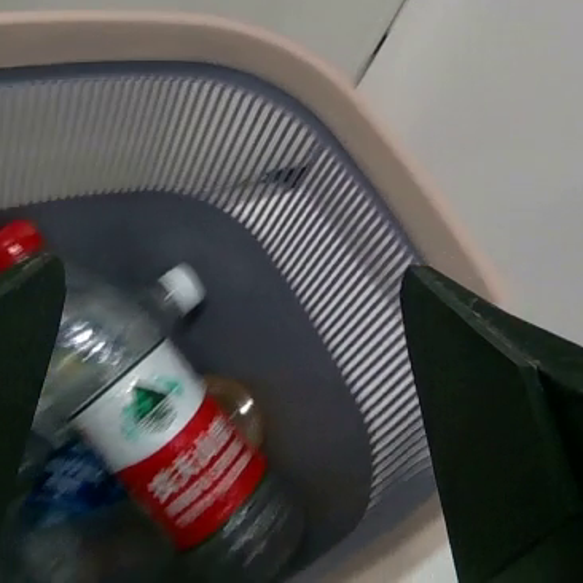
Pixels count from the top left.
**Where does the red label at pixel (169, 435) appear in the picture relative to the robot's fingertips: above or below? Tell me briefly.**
The red label at pixel (169, 435) appears below the robot's fingertips in the picture.

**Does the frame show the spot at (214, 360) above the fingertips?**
No.

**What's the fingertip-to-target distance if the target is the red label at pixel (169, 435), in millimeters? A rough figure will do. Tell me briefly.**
Right now, the red label at pixel (169, 435) is 191 millimetres from the gripper tips.

